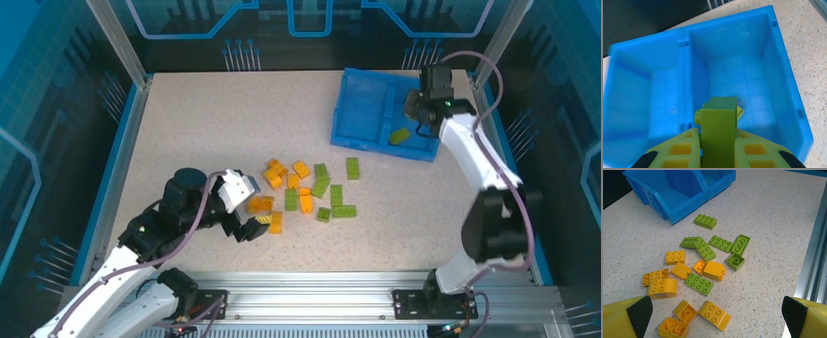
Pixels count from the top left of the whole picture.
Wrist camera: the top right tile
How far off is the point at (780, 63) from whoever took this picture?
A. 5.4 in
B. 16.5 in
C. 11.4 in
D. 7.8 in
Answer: D
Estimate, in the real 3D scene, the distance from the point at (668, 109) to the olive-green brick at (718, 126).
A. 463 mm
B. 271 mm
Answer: B
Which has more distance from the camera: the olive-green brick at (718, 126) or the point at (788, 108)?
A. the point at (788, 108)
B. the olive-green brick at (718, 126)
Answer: A
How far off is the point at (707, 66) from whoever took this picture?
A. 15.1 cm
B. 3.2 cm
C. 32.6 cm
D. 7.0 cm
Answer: C
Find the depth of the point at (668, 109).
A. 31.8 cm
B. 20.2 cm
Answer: A
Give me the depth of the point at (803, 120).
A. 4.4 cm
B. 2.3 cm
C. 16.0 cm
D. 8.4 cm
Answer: C
